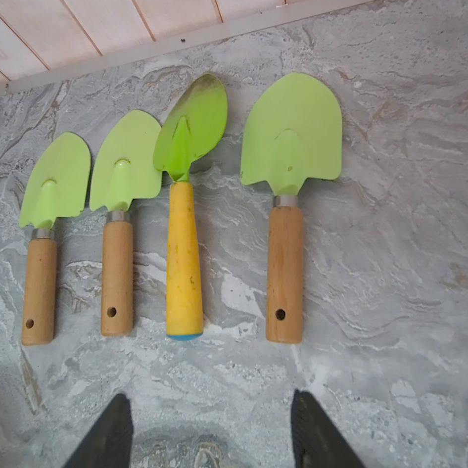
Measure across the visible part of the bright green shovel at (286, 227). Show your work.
Physical span ≈ 18.9 cm
Edges: (279, 341), (297, 73)
Apparent span = √((297 − 279)² + (341 − 73)²) = 269 px
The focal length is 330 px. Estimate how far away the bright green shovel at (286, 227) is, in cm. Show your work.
Depth = focal length × physical span / apparent span = 330 × 18.9 / 269 = 23.2 cm
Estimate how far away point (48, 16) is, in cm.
34.3
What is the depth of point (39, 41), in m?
0.373
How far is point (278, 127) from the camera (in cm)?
24.5
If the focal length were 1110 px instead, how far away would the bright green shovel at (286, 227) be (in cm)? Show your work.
Depth = focal length × physical span / apparent span = 1110 × 18.9 / 269 = 78.0 cm
